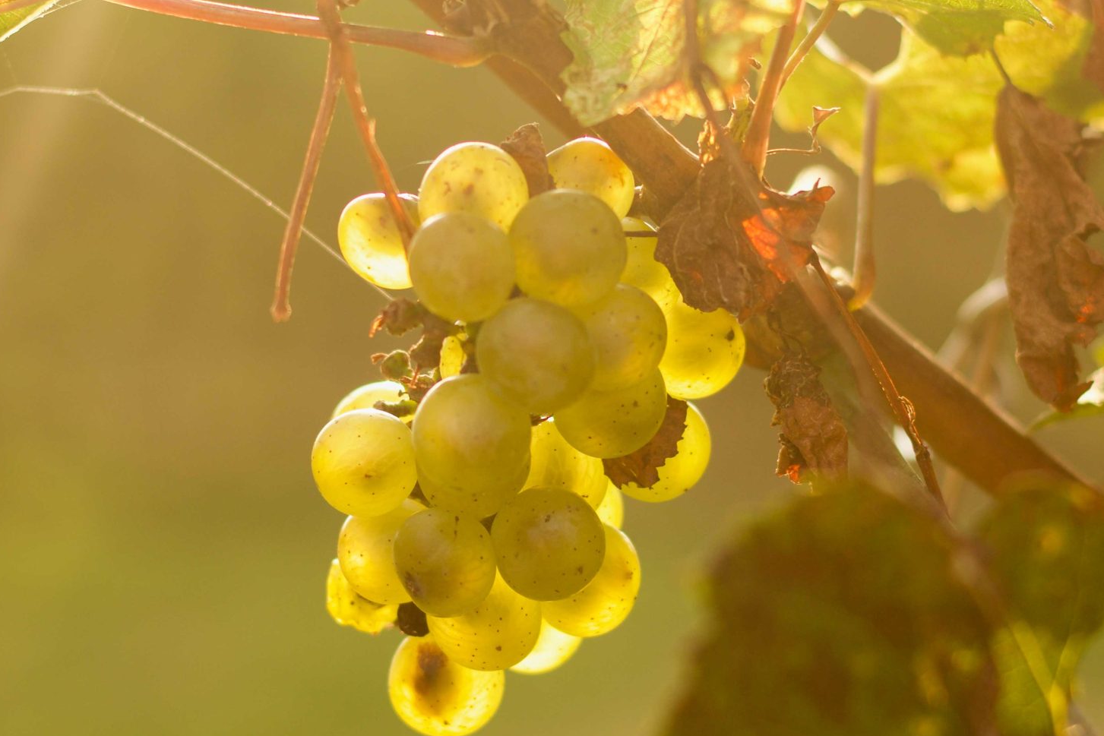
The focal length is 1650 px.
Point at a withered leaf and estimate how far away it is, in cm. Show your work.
Position in the image: (1054, 245)
Opposite edges: (1027, 93), (1074, 401)
Span in the image = sqrt((1074 - 1027)**2 + (401 - 93)**2) = 312 px
Real span ~ 4.5 cm
Depth = focal length * real span / span in the image = 1650 * 4.5 / 312 = 23.8 cm
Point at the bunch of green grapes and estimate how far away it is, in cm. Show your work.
Position in the image: (508, 424)
Opposite edges: (444, 733), (578, 138)
Span in the image = sqrt((578 - 444)**2 + (733 - 138)**2) = 610 px
Real span ~ 7.7 cm
Depth = focal length * real span / span in the image = 1650 * 7.7 / 610 = 20.8 cm
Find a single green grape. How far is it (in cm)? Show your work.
Position in the image: (471, 440)
Opposite edges: (446, 377), (501, 502)
Span in the image = sqrt((501 - 446)**2 + (502 - 377)**2) = 137 px
Real span ~ 1.6 cm
Depth = focal length * real span / span in the image = 1650 * 1.6 / 137 = 19.3 cm
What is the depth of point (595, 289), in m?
0.198
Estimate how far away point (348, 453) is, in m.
0.212
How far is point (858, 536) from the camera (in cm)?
15.1
